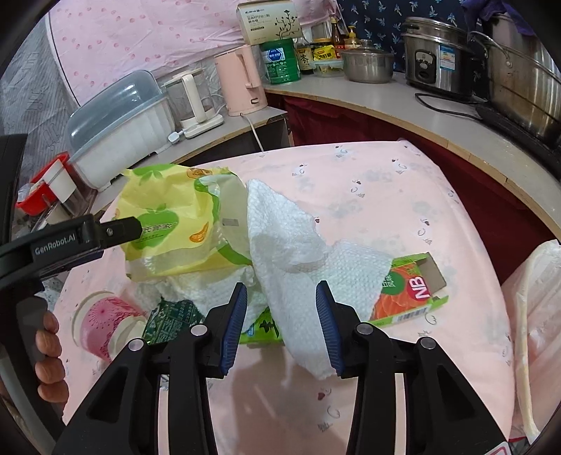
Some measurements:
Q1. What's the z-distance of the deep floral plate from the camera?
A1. I can't find the deep floral plate in this picture.

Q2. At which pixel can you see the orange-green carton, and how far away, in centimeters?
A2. [410, 286], 13.9 centimeters

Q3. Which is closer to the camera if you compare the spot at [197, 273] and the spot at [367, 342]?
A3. The spot at [367, 342] is nearer the lens.

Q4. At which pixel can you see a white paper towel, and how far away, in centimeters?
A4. [291, 252], 15.7 centimeters

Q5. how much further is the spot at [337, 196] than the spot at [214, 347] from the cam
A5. I'd say 17.7 centimeters.

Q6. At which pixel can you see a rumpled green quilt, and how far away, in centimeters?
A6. No rumpled green quilt in view, so I can't say.

